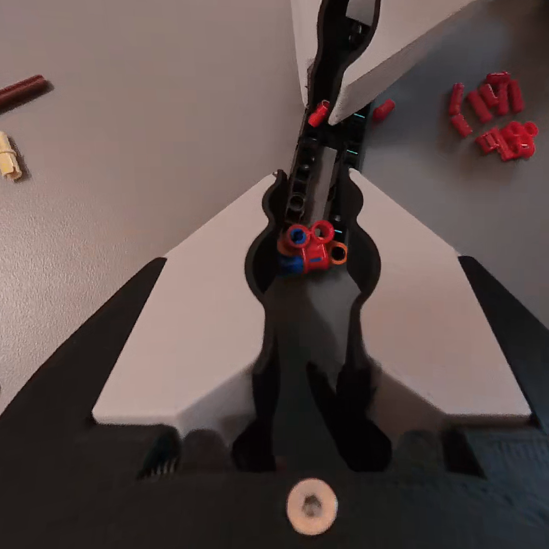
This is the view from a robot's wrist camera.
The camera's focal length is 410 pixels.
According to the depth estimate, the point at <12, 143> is 13.8 cm from the camera.
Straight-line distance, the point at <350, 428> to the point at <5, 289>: 11.7 cm.
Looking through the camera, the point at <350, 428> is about 14.7 cm away.
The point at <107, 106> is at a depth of 14.4 cm.
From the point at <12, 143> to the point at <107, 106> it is 3.1 cm.
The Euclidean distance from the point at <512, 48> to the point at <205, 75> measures 14.9 cm.
